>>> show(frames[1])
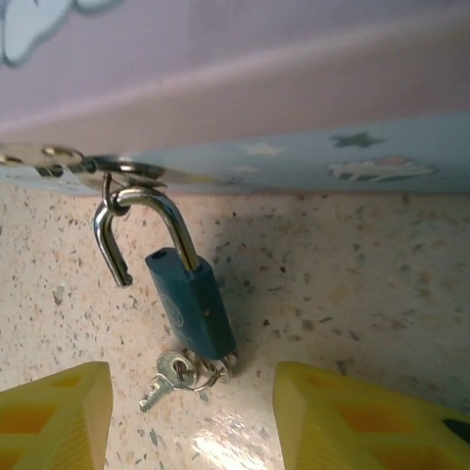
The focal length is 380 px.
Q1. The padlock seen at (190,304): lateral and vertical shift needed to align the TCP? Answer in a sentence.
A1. 0.0 inches to the left and 0.6 inches up should do it.

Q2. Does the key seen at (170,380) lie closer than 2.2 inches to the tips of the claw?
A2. Yes.

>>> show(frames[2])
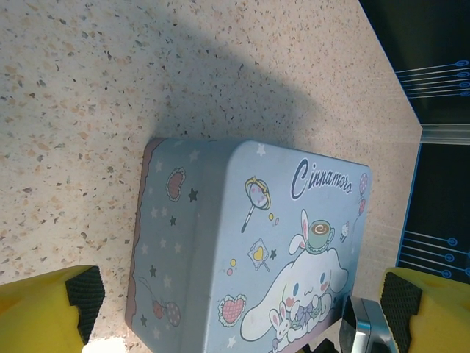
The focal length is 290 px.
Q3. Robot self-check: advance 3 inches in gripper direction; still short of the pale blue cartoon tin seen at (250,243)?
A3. No.

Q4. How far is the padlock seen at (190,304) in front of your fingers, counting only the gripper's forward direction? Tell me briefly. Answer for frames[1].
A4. 0.4 inches or so.

